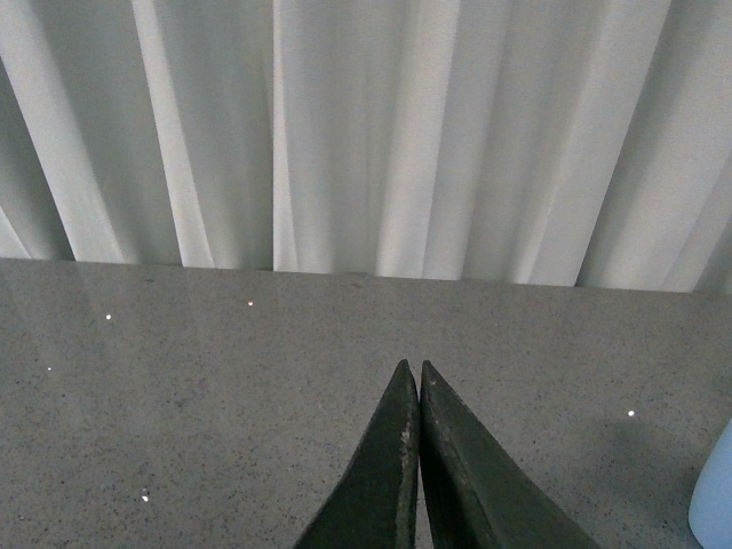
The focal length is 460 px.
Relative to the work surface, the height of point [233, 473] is 0mm.
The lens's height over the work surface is 336mm.
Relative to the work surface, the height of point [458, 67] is 285mm.
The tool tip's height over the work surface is 266mm.
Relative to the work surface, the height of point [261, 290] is 0mm.
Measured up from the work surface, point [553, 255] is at 52mm.
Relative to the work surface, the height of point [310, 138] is 199mm.
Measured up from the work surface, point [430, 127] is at 220mm.
